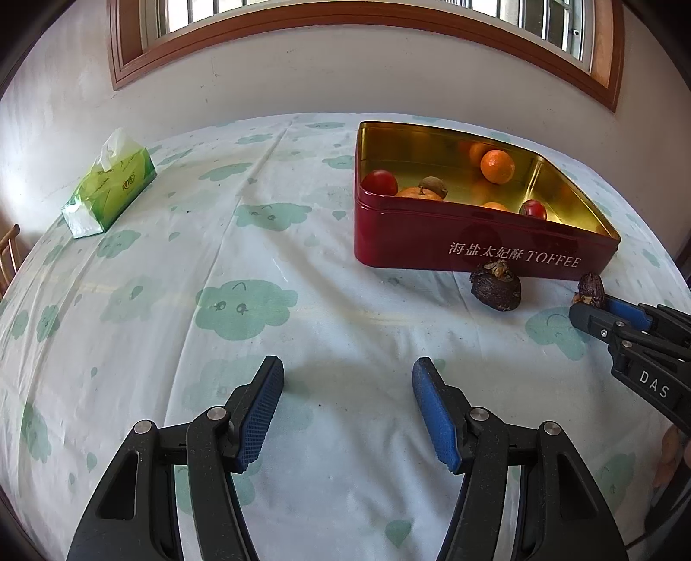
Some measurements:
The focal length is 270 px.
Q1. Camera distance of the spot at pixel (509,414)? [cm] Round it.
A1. 11 cm

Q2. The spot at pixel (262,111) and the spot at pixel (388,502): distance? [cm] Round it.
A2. 73 cm

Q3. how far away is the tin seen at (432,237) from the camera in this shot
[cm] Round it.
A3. 15 cm

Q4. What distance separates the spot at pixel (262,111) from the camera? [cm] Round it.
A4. 53 cm

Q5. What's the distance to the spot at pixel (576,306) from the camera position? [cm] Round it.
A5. 13 cm

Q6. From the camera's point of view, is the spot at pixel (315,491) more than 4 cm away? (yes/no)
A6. yes

